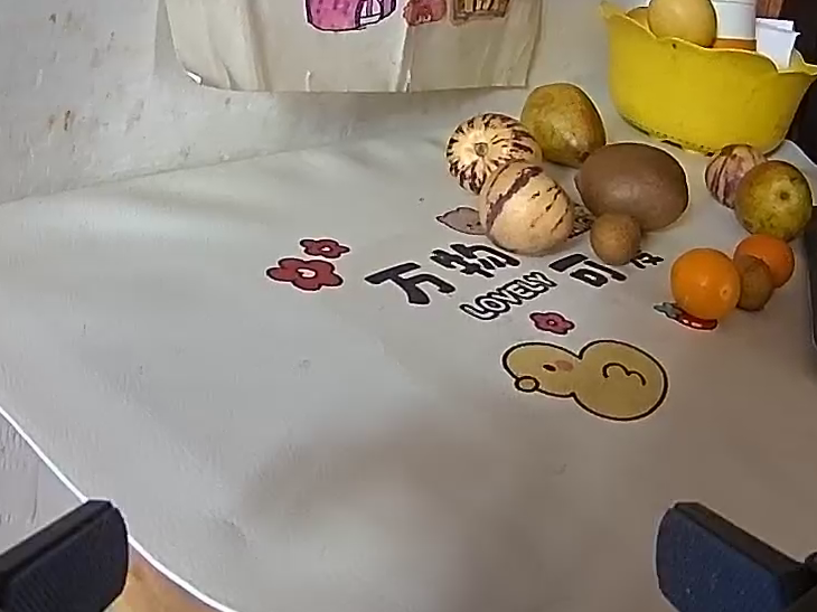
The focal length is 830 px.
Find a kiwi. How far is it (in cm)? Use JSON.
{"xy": [636, 181], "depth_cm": 44.3}
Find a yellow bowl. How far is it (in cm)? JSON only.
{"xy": [692, 95], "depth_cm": 62.1}
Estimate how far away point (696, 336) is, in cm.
35.4
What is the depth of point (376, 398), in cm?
27.2
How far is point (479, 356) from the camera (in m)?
0.307
